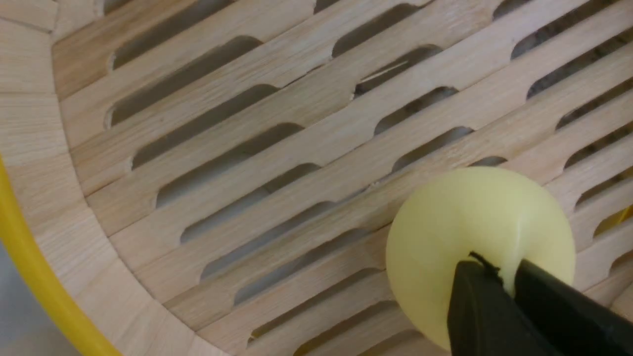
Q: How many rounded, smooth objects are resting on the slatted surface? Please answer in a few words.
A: Only one
Q: How far away does the surface at x=345, y=281 sit from the point where this was shot?
A: From where the picture was taken, the surface at x=345, y=281 is about 157 millimeters away.
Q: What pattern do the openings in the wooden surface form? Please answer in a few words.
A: Rows of parallel elongated slots
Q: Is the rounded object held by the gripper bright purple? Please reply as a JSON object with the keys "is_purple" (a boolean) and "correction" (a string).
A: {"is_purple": false, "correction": "The rounded object at the gripper is pale yellow, not purple."}
Q: Could you estimate how far the basket floor @ x=297, y=148 is from the camera?
A: In this image, the depth of the basket floor @ x=297, y=148 is roughly 144 millimeters.
Q: If you stretched a string from the surface at x=541, y=154 straight to the basket floor @ x=297, y=148, how long would it be?
A: Taking depth into account, the surface at x=541, y=154 and the basket floor @ x=297, y=148 are 81 millimeters apart.
Q: How far is the surface at x=217, y=38 located from the surface at x=570, y=81?
A: The Euclidean distance from the surface at x=217, y=38 to the surface at x=570, y=81 measures 115 millimeters.
